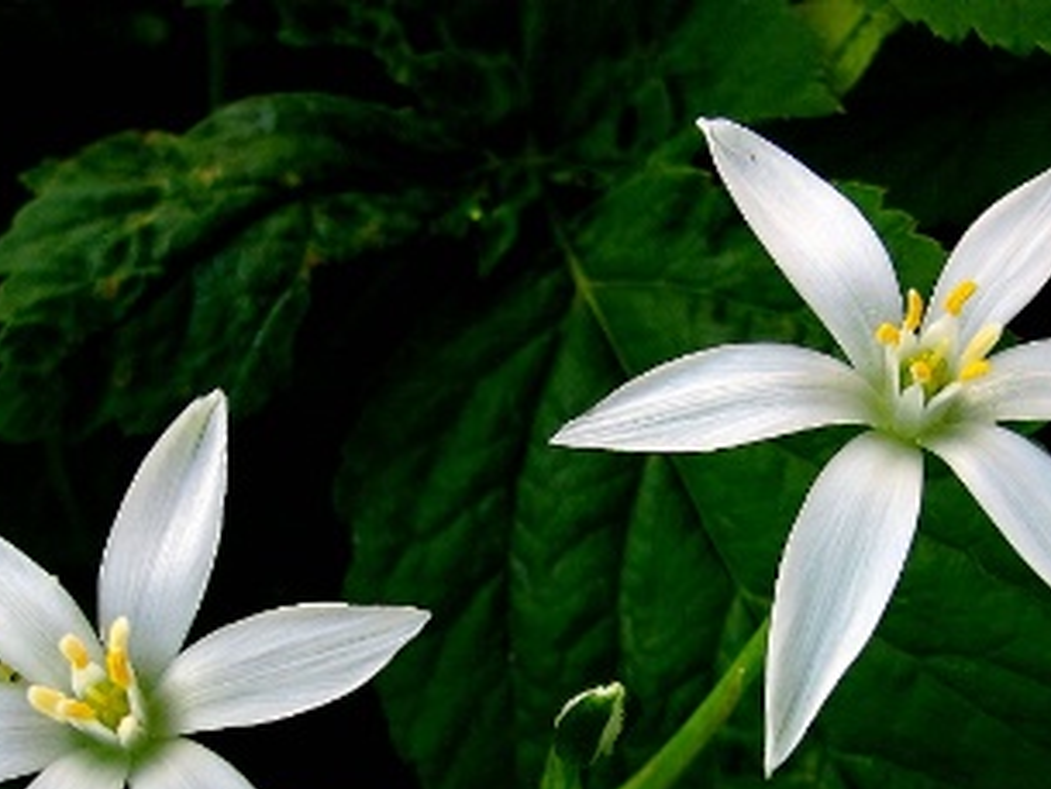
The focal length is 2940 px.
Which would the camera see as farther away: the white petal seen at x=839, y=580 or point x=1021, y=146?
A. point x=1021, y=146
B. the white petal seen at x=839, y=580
A
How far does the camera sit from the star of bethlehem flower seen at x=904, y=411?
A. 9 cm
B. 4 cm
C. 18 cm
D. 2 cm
C
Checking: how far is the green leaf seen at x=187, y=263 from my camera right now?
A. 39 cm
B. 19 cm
B
